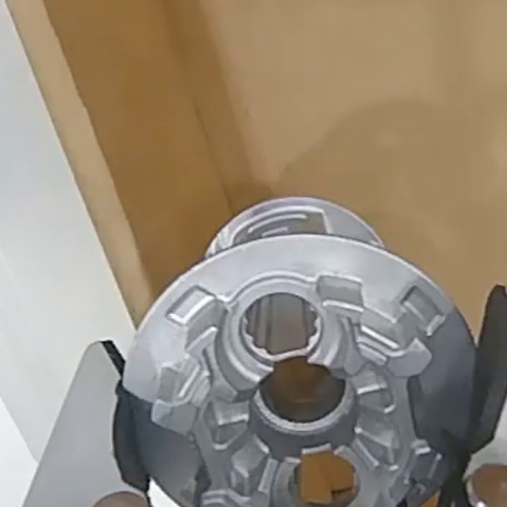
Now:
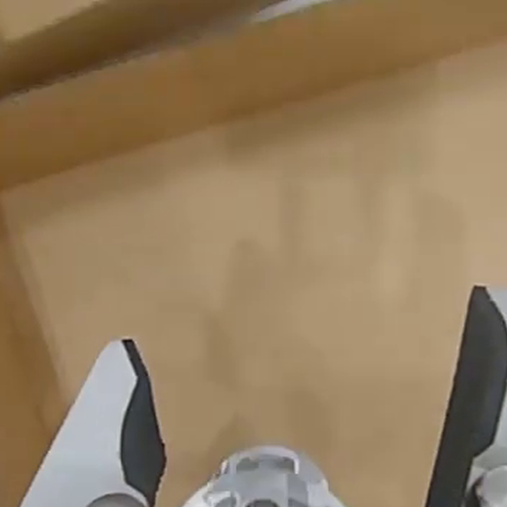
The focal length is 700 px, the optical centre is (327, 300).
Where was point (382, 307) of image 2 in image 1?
out of view
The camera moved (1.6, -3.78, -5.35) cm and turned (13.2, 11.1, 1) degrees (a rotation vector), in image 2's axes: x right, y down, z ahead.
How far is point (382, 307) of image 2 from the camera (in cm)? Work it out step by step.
In image 1: out of view, so can't triangulate
Estimated depth: about 23.5 cm
